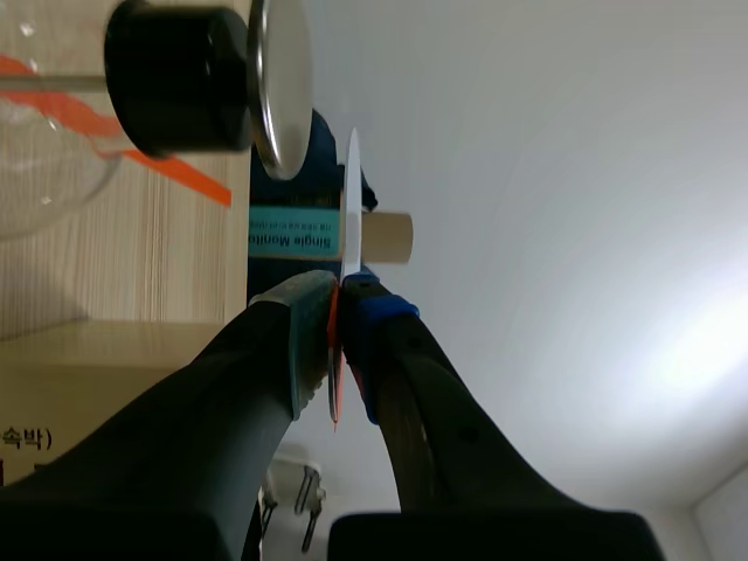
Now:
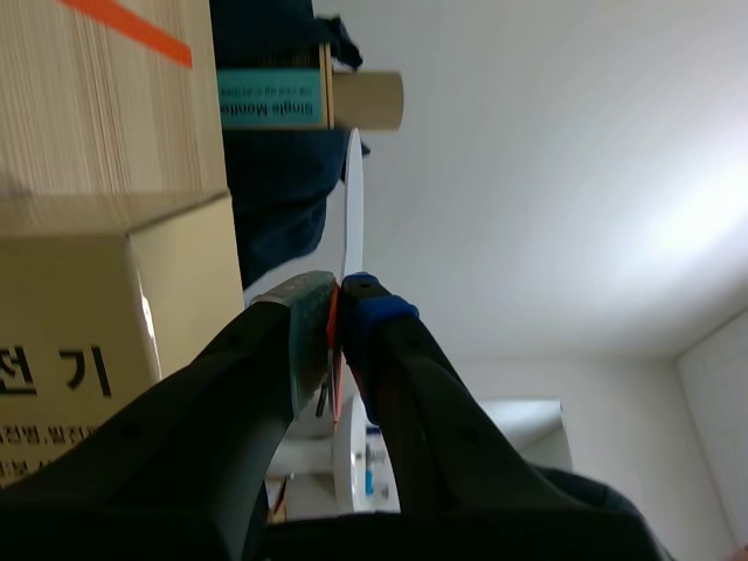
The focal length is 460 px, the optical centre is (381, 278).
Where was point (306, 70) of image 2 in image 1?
[328, 210]
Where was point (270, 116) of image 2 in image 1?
[291, 247]
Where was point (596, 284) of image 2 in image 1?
[601, 417]
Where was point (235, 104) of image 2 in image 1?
[261, 235]
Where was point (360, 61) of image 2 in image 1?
[375, 203]
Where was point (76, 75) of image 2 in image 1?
[140, 220]
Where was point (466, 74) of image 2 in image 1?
[470, 213]
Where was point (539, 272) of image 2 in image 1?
[542, 402]
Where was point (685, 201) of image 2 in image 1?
[683, 338]
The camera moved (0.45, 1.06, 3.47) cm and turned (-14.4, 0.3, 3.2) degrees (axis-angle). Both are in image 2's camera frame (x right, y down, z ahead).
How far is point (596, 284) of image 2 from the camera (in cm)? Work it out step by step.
Match in image 1: (601, 417)
Lens distortion: small
Corrected for the turn = (601, 417) rotated by (14.4, -0.3, -3.2) degrees = (594, 286)
Parallax in x = 594 - 596 = -2 px, too small to triangulate
Estimated depth ≈ 191.7 cm
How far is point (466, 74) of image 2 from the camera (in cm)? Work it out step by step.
Match in image 1: (470, 213)
Lens distortion: small
Corrected for the turn = (470, 213) rotated by (14.4, -0.3, -3.2) degrees = (466, 83)
Parallax in y = 83 - 74 = 9 px, too small to triangulate
Estimated depth ≈ 109.0 cm
